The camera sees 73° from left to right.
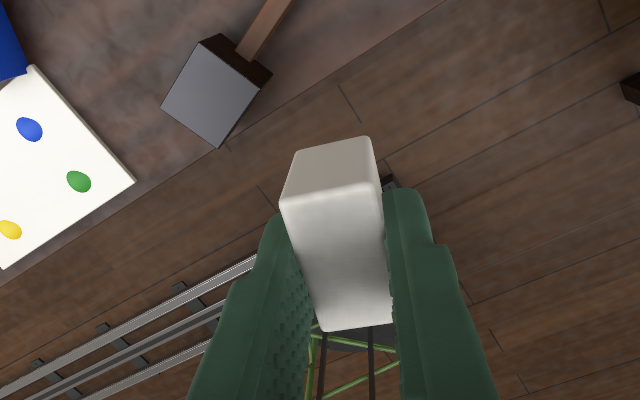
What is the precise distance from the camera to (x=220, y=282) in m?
1.537

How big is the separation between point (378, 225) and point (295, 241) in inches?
0.83

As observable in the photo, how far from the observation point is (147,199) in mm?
1450

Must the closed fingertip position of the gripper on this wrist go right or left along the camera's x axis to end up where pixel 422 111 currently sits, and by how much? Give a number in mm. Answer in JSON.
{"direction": "right", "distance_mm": 283}

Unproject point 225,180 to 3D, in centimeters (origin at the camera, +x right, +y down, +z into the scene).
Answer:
(-30.3, -6.3, 139.5)

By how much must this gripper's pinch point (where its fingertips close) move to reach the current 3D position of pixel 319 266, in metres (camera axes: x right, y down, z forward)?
(-0.010, 0.014, -0.033)

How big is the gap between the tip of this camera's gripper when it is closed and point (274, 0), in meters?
0.336

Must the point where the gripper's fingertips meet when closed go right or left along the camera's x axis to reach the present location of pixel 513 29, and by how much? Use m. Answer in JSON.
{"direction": "right", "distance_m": 0.492}

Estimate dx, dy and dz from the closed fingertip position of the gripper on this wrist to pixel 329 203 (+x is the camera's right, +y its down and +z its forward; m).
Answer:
(-0.008, -0.002, -0.042)

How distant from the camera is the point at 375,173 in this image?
11.8cm

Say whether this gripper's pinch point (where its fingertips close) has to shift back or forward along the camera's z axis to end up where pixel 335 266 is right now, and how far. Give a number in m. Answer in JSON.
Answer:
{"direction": "back", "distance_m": 0.034}

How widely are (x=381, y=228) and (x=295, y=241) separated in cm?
2.2

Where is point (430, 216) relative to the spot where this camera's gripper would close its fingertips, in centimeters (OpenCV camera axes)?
(34.5, 5.0, 125.0)

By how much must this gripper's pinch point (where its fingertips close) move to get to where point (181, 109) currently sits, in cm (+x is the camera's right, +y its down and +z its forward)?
(-14.6, -9.2, 28.1)

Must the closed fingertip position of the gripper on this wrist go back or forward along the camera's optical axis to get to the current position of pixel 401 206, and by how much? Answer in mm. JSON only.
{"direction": "back", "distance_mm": 32}

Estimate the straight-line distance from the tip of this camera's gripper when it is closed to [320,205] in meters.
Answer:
0.043

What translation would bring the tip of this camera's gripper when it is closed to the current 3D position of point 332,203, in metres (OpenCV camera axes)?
(-0.007, -0.002, -0.042)

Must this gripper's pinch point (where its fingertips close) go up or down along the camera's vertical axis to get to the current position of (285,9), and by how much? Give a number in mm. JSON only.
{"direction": "up", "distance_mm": 186}

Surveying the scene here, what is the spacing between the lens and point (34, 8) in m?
0.463

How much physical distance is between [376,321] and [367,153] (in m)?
0.046
